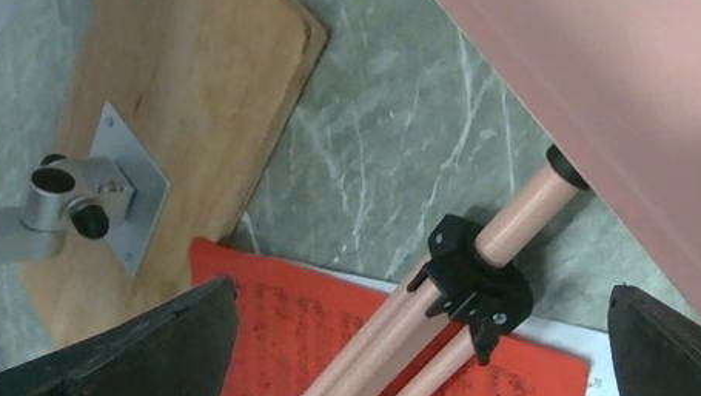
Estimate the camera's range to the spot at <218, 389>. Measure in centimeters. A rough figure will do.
The estimated depth of the spot at <218, 389> from the camera is 14 centimeters.
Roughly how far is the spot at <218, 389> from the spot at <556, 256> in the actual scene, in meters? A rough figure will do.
The real-world distance between the spot at <218, 389> and the spot at <556, 256> is approximately 0.20 meters.
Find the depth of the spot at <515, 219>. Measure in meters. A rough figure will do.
Looking through the camera, the spot at <515, 219> is about 0.28 meters away.
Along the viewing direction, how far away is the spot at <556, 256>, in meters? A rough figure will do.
Looking through the camera, the spot at <556, 256> is about 0.30 meters away.
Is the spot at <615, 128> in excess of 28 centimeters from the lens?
No.
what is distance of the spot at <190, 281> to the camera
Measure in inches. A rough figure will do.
The spot at <190, 281> sits 20 inches from the camera.
